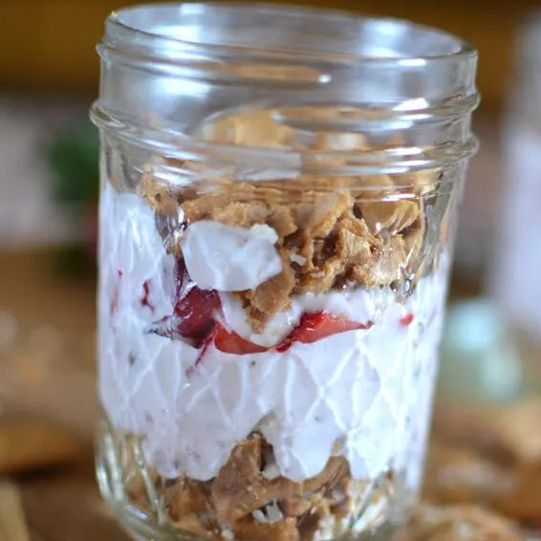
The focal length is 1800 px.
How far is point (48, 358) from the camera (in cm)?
44.8
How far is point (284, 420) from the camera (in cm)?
31.8
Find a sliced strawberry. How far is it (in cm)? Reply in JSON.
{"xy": [318, 328], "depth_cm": 31.4}
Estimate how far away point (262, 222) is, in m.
0.31
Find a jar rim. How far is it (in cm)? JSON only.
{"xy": [257, 21], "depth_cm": 36.7}
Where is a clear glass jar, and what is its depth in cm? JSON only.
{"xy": [273, 276], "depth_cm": 30.8}
